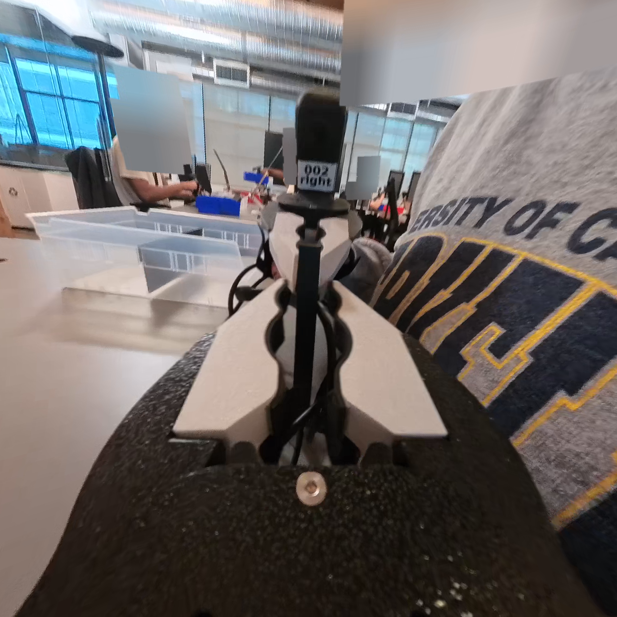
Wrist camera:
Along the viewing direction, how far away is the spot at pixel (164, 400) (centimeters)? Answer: approx. 7.0 cm
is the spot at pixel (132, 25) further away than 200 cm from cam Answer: yes
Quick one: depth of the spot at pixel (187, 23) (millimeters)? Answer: approx. 3761 mm
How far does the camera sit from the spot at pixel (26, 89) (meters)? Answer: approx. 3.774 m
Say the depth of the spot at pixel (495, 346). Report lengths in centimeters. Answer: approx. 12.5 cm
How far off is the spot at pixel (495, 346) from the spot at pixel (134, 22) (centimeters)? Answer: approx. 604.6 cm
